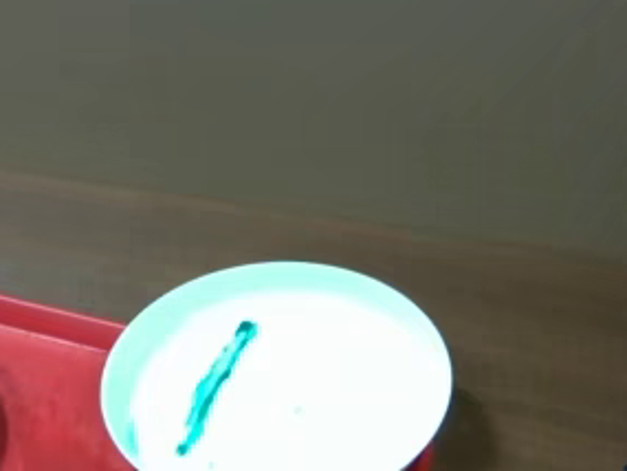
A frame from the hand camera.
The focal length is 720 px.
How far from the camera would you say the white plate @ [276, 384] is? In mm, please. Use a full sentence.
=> Measured from the camera, the white plate @ [276, 384] is 395 mm away.
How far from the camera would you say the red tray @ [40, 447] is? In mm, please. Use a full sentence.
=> Measured from the camera, the red tray @ [40, 447] is 359 mm away.
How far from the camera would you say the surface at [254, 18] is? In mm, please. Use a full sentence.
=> Measured from the camera, the surface at [254, 18] is 605 mm away.
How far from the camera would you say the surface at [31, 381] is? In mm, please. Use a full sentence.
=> Measured from the camera, the surface at [31, 381] is 408 mm away.
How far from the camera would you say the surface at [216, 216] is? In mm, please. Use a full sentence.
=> Measured from the camera, the surface at [216, 216] is 650 mm away.
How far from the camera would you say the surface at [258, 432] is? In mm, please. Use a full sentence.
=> Measured from the camera, the surface at [258, 432] is 365 mm away.
